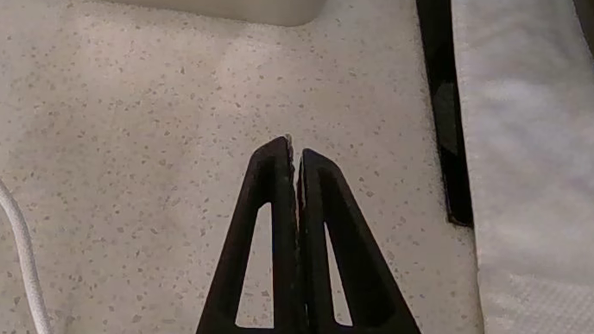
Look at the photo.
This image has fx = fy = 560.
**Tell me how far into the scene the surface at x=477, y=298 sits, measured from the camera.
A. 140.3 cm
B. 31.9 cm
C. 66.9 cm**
B.

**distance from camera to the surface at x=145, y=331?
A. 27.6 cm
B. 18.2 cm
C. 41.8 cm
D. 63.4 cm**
A.

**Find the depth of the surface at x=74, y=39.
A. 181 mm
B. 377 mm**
B.

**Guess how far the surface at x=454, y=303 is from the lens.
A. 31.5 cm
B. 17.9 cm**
A.

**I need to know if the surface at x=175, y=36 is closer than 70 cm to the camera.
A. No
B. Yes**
B.

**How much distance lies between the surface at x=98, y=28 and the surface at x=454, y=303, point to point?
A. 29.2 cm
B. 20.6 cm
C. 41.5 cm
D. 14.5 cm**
A.

